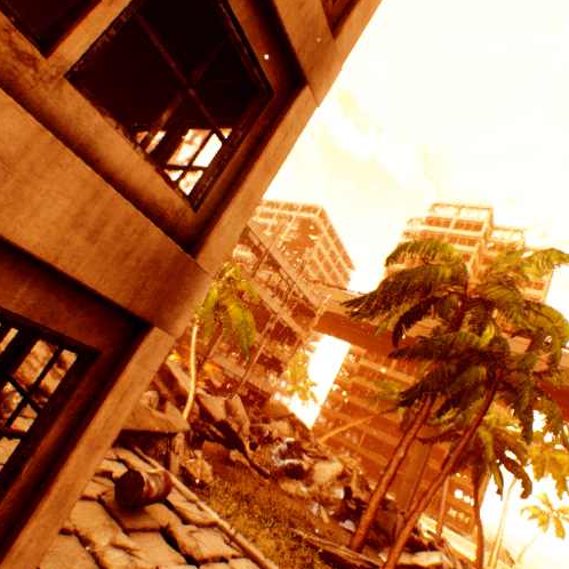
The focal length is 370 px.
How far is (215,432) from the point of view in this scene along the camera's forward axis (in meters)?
16.0

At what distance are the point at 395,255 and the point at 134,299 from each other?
11.6 meters

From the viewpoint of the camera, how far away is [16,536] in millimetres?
2637

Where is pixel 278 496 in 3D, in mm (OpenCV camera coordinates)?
(-275, 8965, 15297)

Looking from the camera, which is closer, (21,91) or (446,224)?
(21,91)

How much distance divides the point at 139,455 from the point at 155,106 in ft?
26.1

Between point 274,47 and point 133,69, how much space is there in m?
3.13

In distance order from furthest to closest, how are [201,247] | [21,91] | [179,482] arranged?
[179,482]
[201,247]
[21,91]

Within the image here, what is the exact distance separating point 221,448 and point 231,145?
1650 cm

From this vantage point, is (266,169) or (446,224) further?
(446,224)

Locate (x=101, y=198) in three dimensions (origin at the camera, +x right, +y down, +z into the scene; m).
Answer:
(-1.29, -0.60, 2.55)

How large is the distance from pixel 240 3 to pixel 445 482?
103ft

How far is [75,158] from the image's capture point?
7.77 ft

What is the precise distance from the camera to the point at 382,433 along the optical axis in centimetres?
5216

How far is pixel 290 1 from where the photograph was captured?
3541 millimetres

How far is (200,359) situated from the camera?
25.2 m

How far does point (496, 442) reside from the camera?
27.9 meters

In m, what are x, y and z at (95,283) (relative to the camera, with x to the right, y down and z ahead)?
(-1.38, 0.00, 2.65)

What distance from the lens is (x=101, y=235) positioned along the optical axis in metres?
2.61

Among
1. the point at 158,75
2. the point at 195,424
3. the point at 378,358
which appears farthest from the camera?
the point at 378,358

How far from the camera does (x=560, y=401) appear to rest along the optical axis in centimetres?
3547

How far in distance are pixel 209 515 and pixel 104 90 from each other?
8444mm

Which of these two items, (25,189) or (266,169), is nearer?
(25,189)
